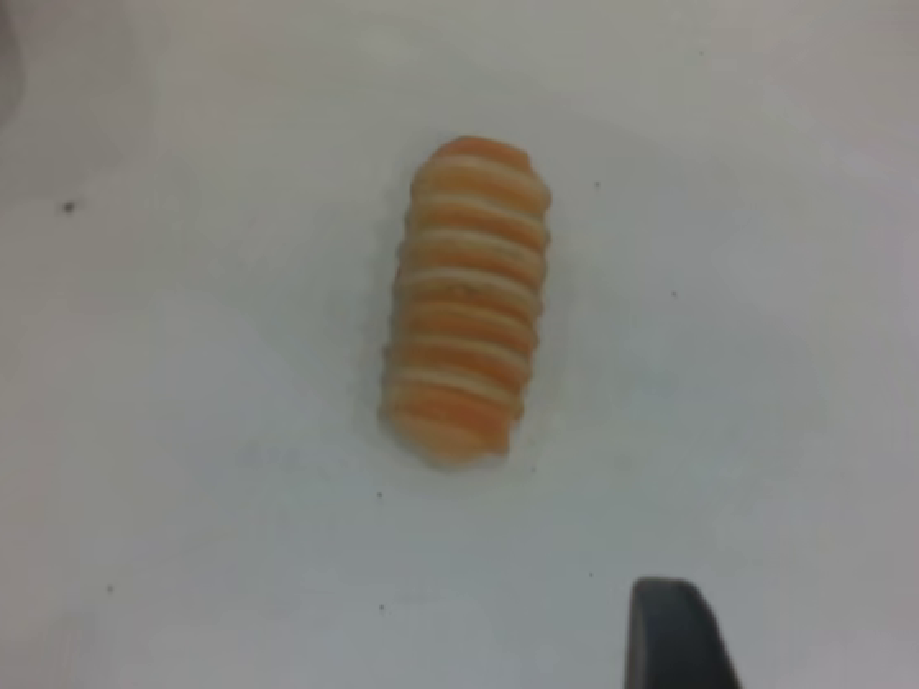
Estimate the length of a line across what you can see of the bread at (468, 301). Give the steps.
Actual span ≈ 6.3 cm
Opposite edges: (392, 293), (540, 310)
Apparent span = √((540 - 392)² + (310 - 293)²) = 149 px
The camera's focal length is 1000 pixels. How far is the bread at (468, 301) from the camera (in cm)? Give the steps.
Distance from the camera = focal length × actual span / apparent span = 1000 × 6.3 / 149 = 42.3 cm
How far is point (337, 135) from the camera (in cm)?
47.1
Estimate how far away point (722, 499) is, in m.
0.427
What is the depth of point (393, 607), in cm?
39.8
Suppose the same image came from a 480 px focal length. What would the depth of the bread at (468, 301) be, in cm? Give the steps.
Distance from the camera = focal length × actual span / apparent span = 480 × 6.3 / 149 = 20.3 cm
